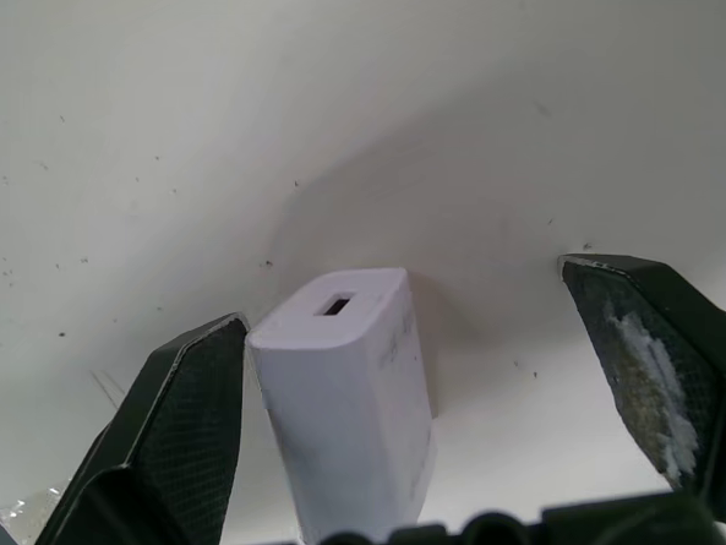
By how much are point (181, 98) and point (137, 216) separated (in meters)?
0.031

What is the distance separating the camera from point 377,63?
95 millimetres

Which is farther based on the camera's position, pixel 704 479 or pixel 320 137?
pixel 320 137

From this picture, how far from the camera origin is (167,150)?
109mm

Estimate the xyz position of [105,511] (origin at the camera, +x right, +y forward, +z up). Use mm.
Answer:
(-33, 60, -30)

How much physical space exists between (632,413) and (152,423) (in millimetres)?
75

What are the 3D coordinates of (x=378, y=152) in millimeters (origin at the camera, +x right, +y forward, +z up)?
(3, 101, 25)

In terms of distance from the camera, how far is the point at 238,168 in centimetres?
10.7

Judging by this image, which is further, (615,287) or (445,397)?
(445,397)

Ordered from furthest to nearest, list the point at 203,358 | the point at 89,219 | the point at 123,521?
the point at 89,219 > the point at 203,358 > the point at 123,521

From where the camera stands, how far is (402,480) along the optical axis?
8.9 cm

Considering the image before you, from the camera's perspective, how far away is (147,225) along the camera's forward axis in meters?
0.117

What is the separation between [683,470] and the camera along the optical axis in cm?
6.8

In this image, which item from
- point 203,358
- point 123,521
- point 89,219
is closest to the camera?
point 123,521

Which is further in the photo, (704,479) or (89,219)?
(89,219)

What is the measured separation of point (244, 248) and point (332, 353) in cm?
4.9

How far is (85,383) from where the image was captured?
0.453 ft

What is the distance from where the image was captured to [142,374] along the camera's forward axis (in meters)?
0.075

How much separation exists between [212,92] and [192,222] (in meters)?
0.030

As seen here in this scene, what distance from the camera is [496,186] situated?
0.325 feet

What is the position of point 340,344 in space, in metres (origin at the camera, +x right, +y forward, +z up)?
(-0.003, 0.075, -0.011)

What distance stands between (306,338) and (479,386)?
0.051m

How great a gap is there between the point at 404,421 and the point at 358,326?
24mm
